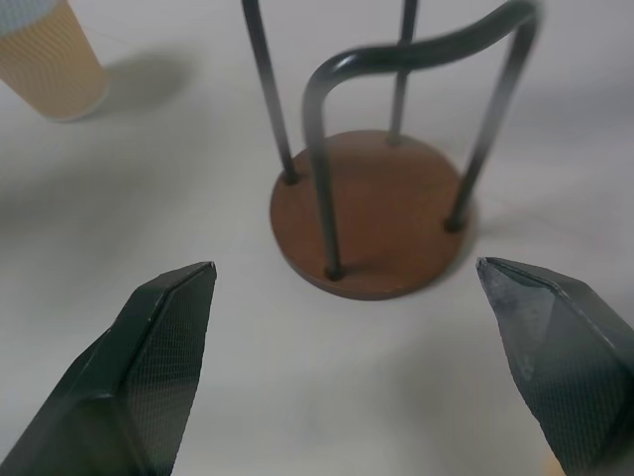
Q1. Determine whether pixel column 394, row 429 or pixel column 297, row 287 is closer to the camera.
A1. pixel column 394, row 429

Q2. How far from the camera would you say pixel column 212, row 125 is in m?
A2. 0.274

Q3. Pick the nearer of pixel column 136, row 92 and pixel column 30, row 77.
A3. pixel column 30, row 77

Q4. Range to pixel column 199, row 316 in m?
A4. 0.088

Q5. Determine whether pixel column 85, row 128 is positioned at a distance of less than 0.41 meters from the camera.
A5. yep

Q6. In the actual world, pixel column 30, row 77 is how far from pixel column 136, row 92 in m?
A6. 0.069

